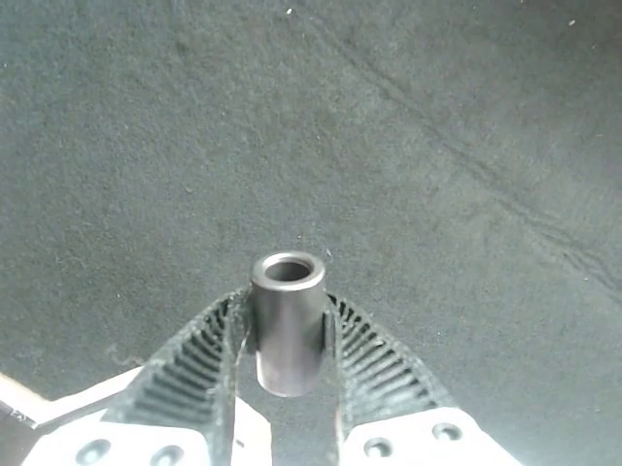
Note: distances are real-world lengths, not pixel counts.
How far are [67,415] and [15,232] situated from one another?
10.3cm

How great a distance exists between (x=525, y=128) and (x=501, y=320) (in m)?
0.132

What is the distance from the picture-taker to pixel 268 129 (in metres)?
0.263

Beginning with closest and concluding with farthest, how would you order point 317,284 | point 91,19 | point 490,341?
point 317,284
point 91,19
point 490,341

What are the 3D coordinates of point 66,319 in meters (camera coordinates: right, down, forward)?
(-0.139, 0.047, 0.241)

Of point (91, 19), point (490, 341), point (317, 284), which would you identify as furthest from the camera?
point (490, 341)

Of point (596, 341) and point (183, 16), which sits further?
point (596, 341)

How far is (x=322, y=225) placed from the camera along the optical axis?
272mm

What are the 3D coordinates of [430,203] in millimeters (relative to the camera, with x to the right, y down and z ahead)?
(71, -20, 286)

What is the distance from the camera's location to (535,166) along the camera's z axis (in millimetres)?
303

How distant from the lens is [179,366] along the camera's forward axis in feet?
0.311

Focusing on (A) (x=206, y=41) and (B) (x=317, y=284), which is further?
(A) (x=206, y=41)

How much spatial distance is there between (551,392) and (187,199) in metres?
0.279

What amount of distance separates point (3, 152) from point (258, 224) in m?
0.138

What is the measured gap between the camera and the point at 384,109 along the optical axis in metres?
0.279

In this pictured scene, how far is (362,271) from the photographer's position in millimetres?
277

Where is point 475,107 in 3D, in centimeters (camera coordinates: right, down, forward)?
(10.2, -8.4, 29.2)

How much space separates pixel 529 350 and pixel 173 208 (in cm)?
25.3

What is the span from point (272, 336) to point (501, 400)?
241 millimetres

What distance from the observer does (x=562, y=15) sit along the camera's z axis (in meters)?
0.306

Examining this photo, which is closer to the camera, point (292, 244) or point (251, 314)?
point (251, 314)

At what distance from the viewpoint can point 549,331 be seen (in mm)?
308

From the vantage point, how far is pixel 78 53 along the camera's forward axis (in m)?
0.237
